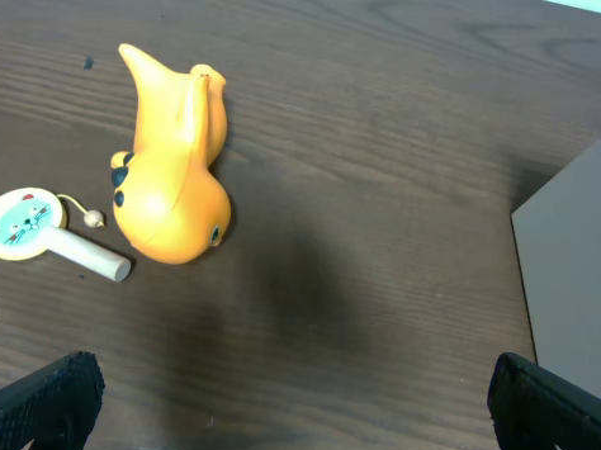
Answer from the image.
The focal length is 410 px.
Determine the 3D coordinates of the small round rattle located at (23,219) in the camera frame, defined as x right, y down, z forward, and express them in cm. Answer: [-16.9, -0.5, 26.0]
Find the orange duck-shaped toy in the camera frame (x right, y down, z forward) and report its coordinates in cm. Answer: [-6.2, -1.3, 22.0]
